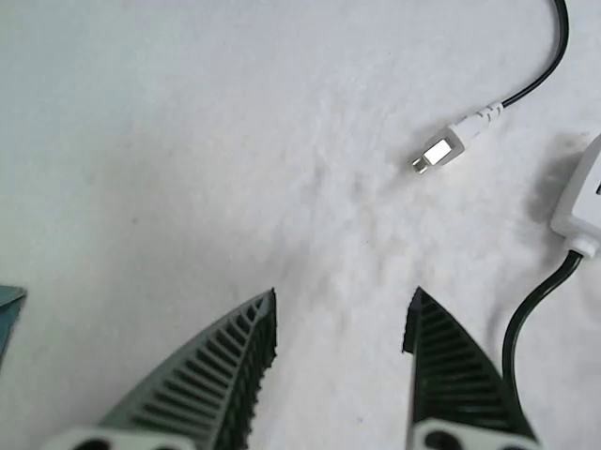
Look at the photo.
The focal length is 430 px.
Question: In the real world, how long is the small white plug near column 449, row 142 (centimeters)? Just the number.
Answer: 5

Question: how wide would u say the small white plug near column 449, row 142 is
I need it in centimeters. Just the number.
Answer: 1

